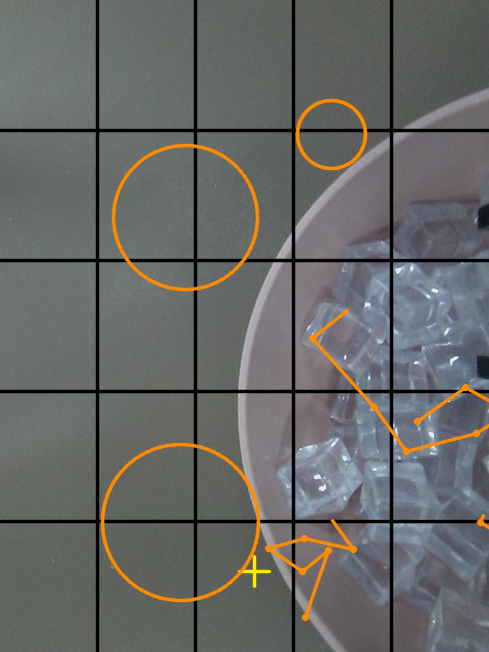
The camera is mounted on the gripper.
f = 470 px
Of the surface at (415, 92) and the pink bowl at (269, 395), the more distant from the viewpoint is the surface at (415, 92).
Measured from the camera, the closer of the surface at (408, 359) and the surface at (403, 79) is the surface at (408, 359).
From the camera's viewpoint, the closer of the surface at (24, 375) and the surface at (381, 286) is the surface at (381, 286).
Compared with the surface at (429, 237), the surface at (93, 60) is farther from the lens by 17.8 centimetres.
